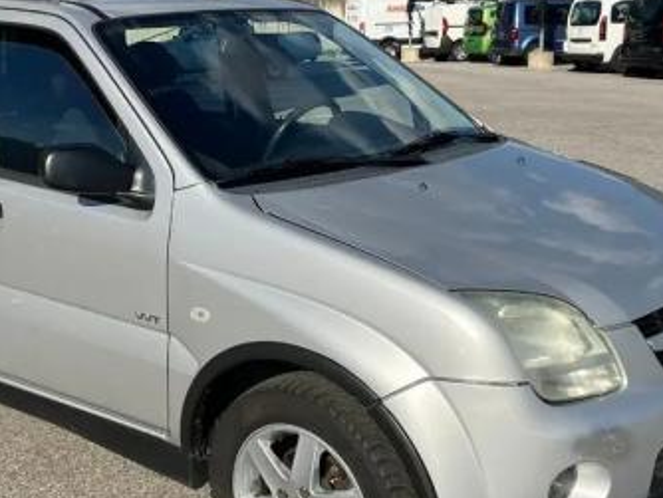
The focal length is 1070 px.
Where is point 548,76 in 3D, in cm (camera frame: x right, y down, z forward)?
(525, -420, 2638)

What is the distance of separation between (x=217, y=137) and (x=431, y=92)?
132 cm

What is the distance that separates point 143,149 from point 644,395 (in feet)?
5.11

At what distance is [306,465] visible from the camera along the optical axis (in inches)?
112

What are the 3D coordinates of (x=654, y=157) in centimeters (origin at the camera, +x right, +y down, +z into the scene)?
(338, -96, 1154)

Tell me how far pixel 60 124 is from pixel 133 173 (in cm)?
48

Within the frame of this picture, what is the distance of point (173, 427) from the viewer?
313 centimetres

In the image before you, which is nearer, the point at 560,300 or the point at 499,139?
the point at 560,300

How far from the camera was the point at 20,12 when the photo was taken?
3.64 metres

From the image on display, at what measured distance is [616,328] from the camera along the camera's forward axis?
2.73 meters

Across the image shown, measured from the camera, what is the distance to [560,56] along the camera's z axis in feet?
102

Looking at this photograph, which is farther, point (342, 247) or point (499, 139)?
point (499, 139)

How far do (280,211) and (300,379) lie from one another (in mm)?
473

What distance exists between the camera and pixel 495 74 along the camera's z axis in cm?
2779

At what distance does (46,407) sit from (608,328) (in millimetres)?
1844

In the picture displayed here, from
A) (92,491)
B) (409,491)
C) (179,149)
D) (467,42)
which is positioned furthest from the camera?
(467,42)

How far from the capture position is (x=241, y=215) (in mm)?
2928

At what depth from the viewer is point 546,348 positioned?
2663mm

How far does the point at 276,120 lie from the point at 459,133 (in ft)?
2.61

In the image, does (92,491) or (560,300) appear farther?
(92,491)

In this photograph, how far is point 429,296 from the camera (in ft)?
8.56

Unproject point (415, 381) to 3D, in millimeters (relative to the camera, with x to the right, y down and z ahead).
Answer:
(201, 320, 2606)

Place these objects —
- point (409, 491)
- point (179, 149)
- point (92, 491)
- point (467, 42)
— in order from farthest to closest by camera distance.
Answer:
point (467, 42) → point (92, 491) → point (179, 149) → point (409, 491)
